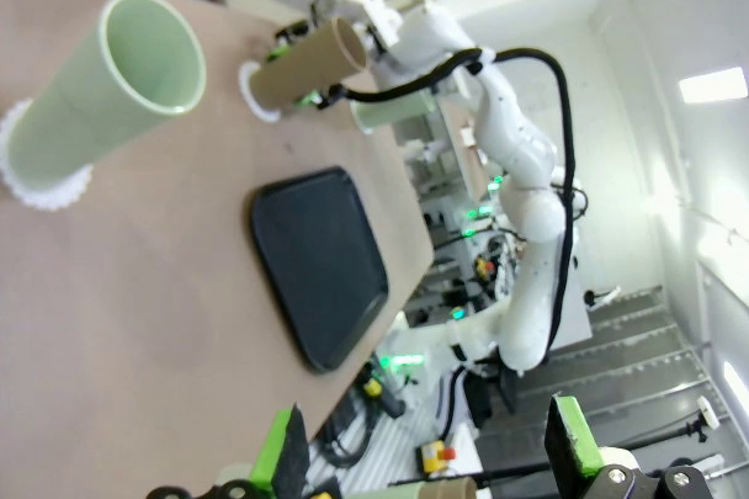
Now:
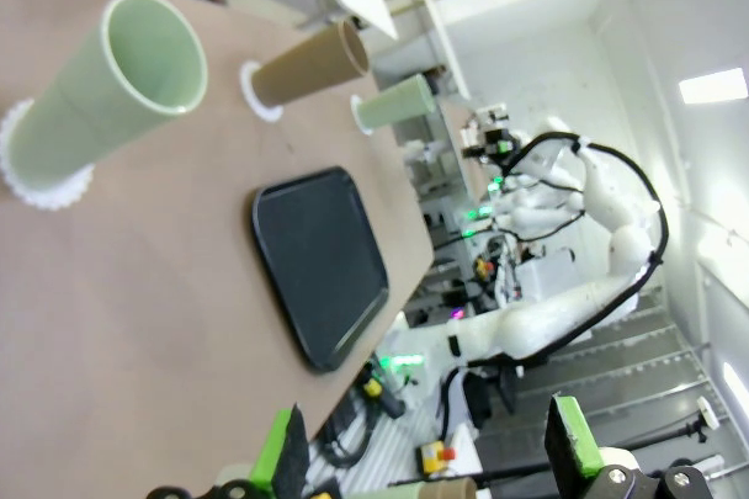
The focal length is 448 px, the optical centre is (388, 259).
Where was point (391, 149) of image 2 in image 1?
[390, 149]
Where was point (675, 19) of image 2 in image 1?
[675, 18]
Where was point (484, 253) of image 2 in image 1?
[484, 252]
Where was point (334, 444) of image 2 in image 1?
[334, 443]
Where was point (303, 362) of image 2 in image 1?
[303, 363]
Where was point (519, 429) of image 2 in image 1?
[519, 428]
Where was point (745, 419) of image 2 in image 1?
[746, 418]
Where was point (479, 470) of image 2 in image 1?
[480, 469]
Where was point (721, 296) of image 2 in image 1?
[721, 295]
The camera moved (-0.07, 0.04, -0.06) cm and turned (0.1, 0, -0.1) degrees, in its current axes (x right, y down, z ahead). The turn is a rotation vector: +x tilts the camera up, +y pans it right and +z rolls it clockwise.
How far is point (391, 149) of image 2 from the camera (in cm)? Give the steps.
Match in image 1: (390, 149)
Lens distortion: small
Without the rotation = (390, 149) rotated by (-0.1, 0, 0.1) degrees = (390, 150)
Disparity in x = 390 - 391 = -1 px, too small to triangulate
Depth by eye ≈ 113.1 cm
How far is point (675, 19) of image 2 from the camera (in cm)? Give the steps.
Match in image 1: (675, 18)
Lens distortion: too large to triangulate
Depth by eye ≈ 290.2 cm
